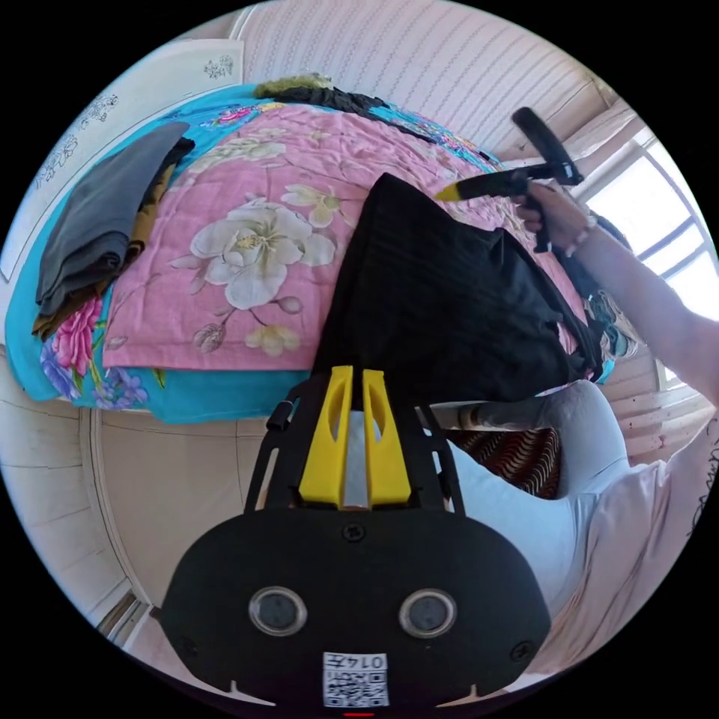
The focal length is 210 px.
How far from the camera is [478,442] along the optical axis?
22.79 inches

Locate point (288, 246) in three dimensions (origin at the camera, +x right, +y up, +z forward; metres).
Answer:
(-0.078, 0.125, 0.190)

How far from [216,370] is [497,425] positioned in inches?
38.30

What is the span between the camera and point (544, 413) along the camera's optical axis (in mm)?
568

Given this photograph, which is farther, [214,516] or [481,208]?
[214,516]

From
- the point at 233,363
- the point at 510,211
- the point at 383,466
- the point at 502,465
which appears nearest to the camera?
the point at 383,466

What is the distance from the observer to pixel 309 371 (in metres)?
0.212

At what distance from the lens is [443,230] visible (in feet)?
0.849

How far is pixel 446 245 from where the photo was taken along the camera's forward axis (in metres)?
0.257

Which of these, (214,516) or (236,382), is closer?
(236,382)

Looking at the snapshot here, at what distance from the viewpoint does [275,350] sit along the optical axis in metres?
0.189

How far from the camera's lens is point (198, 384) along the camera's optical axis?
7.13 inches

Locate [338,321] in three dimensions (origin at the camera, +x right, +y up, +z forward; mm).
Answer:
(-24, 44, 204)

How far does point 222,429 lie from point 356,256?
79.6 cm

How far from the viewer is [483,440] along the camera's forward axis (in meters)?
0.569

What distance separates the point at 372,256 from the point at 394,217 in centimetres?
8.0

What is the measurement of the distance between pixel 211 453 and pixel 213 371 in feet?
2.392

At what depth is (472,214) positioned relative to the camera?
37.2 cm

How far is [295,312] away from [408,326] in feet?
0.393

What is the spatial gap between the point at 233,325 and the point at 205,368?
0.050 m

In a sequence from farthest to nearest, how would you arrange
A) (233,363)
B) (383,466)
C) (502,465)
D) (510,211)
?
(510,211) → (502,465) → (233,363) → (383,466)

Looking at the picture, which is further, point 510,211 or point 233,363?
point 510,211

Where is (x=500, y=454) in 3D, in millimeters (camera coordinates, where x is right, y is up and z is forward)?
(368, -236, 464)
